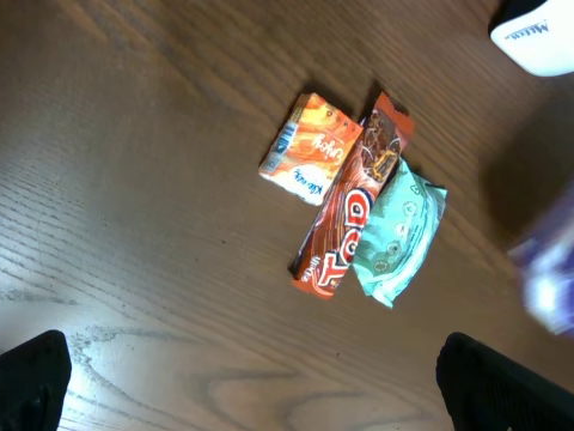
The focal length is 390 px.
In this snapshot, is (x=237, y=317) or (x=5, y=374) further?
(x=237, y=317)

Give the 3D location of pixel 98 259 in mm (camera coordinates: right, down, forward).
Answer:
(-144, 33, 284)

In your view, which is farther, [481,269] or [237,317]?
[481,269]

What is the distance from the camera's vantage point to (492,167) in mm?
413

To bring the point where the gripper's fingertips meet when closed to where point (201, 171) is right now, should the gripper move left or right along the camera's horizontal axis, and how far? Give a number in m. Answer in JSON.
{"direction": "left", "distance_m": 0.058}

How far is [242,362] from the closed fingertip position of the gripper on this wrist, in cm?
28.1

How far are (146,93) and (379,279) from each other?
24.2 centimetres

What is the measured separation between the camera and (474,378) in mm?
85

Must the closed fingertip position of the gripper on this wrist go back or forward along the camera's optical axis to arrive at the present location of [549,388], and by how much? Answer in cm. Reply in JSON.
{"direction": "back", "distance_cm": 2.5}

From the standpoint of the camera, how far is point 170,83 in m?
0.276

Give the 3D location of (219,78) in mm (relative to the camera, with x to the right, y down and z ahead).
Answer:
(-51, -103, 288)

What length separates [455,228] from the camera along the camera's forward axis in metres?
0.414

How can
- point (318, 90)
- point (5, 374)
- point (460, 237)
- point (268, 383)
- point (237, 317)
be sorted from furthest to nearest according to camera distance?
1. point (460, 237)
2. point (268, 383)
3. point (237, 317)
4. point (318, 90)
5. point (5, 374)

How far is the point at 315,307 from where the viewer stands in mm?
371

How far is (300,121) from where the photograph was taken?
296 millimetres

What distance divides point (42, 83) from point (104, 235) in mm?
113

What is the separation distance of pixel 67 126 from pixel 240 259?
16.7 centimetres

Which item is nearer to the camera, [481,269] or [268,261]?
[268,261]

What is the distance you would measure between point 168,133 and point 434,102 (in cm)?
24.1

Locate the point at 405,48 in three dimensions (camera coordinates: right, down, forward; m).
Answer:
(0.101, -0.143, 0.342)

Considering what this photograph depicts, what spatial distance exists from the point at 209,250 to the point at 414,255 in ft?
0.571

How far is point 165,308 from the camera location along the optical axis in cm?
31.4

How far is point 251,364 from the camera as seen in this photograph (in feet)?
1.180

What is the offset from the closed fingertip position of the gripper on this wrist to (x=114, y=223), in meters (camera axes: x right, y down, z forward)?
(-0.121, -0.028, 0.188)

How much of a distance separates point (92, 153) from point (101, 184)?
2.3cm

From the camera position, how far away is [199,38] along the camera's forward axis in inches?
10.87

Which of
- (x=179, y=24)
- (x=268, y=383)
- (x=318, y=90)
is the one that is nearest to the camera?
(x=179, y=24)
